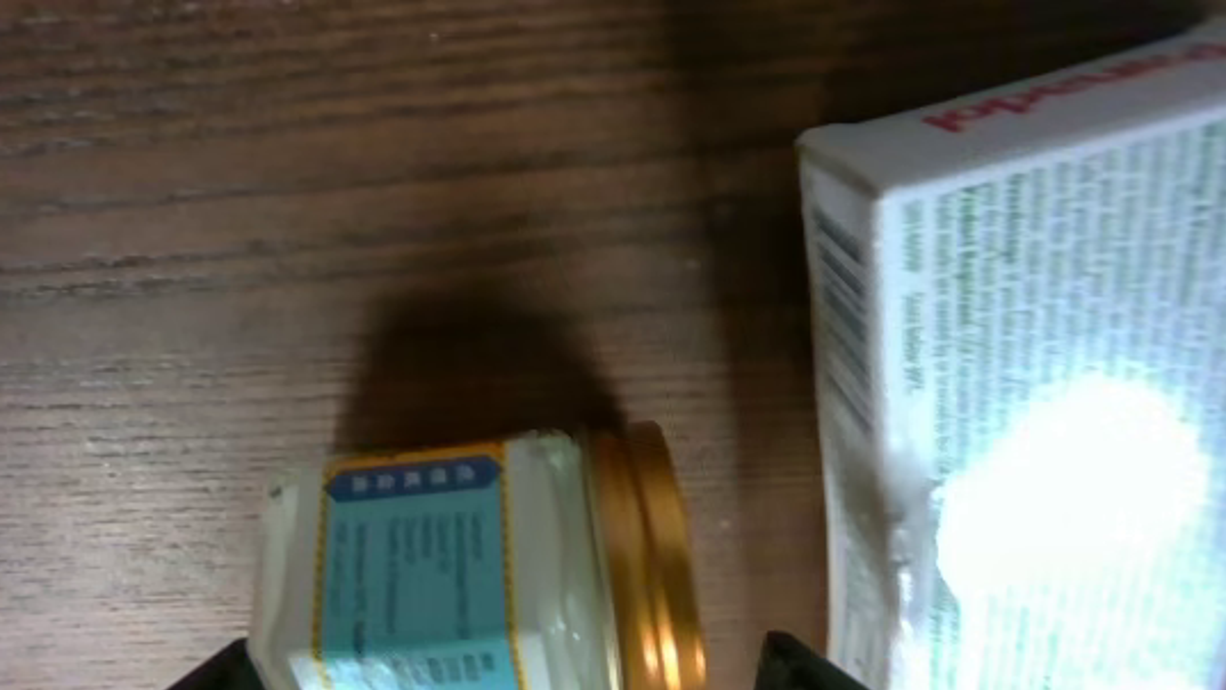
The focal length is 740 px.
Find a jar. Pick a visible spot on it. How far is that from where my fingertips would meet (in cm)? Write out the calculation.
Where the fingertips would meet: at (514, 675), depth: about 9.5 cm
Jar: at (476, 631), depth: about 7.9 cm
Ahead = object depth - fingertip depth = 7.9 - 9.5 = -1.6 cm
Right of the fingertips: about -0.4 cm
Down from the fingertips: about -1.0 cm
Total distance = sqrt(ahead^2 + right^2 + down^2) = sqrt((-1.6)^2 + (-0.4)^2 + (-1.0)^2) = 1.9 cm
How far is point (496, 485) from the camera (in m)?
0.09
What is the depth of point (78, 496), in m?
0.12
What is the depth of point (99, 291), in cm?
10.1
